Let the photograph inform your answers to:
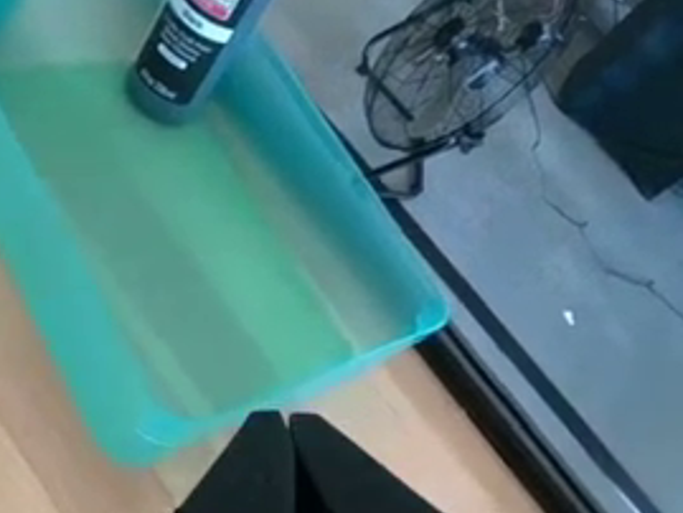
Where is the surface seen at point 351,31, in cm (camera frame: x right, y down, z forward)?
(1.8, -62.4, 237.2)

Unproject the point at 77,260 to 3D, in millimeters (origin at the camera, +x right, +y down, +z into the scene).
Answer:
(-104, 1, 315)

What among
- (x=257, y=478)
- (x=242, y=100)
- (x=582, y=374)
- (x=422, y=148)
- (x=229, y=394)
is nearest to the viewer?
(x=257, y=478)

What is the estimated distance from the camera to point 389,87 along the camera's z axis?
209.6 cm

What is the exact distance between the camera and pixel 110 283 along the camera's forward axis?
40.1 centimetres

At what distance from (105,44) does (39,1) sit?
2.25 inches

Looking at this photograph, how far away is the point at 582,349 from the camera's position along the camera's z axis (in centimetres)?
211.9

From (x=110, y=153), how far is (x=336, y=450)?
0.389 metres

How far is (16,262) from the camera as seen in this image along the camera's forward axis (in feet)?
1.183

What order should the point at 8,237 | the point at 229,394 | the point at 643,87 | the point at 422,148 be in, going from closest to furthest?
the point at 8,237, the point at 229,394, the point at 422,148, the point at 643,87

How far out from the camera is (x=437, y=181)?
2.184 m

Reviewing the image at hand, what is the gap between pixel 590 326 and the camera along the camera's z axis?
2.190 metres

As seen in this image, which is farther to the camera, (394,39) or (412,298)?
(394,39)

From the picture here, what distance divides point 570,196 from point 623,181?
0.326 meters

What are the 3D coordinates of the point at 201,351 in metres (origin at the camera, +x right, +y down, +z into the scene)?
(-0.071, 0.048, 0.409)

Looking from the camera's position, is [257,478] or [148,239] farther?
[148,239]

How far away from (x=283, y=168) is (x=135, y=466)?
0.218m

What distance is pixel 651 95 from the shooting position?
2.699 meters

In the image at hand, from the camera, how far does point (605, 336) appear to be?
86.80 inches

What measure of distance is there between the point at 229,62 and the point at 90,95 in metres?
0.085

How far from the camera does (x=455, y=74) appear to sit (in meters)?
1.897

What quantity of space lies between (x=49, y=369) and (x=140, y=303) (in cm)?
6.4

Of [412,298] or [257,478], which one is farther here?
[412,298]
